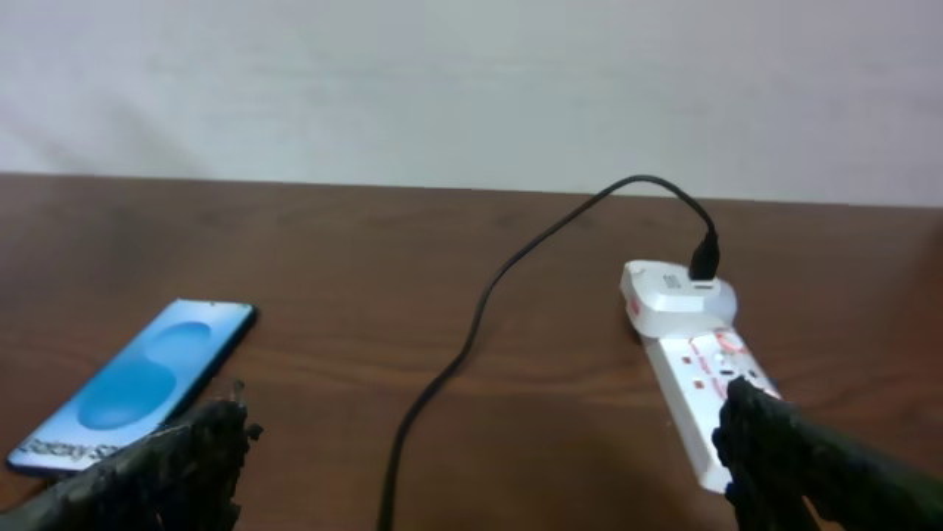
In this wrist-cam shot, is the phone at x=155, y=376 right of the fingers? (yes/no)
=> no
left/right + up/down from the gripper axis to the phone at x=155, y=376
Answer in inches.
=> 8.3 to the left / 5.1 down
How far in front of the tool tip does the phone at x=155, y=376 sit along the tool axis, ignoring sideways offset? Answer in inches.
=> 7.2
